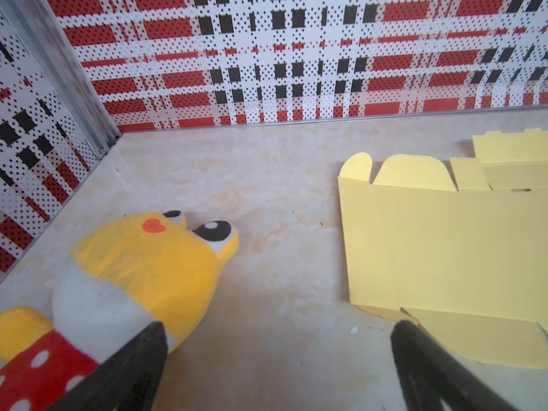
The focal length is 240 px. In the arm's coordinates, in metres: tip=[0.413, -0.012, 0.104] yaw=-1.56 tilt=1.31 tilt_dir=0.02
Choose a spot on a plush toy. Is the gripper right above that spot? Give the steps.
Plush toy: pixel (144, 268)
Going straight down, the gripper lands at: (287, 397)
Gap right in the picture ≈ -0.078 m
Gap up in the picture ≈ 0.042 m
Picture right, in the arm's axes = (cos(yaw), sin(yaw)) = (cos(-1.56), sin(-1.56)) = (0.011, -1.000)
Picture up, in the arm's axes = (-sin(yaw), cos(yaw)) = (1.000, 0.011)
Move = gap right · picture right + gap up · picture up = -0.078 · (0.011, -1.000) + 0.042 · (1.000, 0.011) = (0.041, 0.078) m
New position = tip + move = (0.413, -0.012) + (0.041, 0.078) = (0.454, 0.066) m
Length of the move = √(0.041² + 0.078²) = 0.088 m
Lined up (within 0.02 m)? 0.088 ≥ 0.02, so no
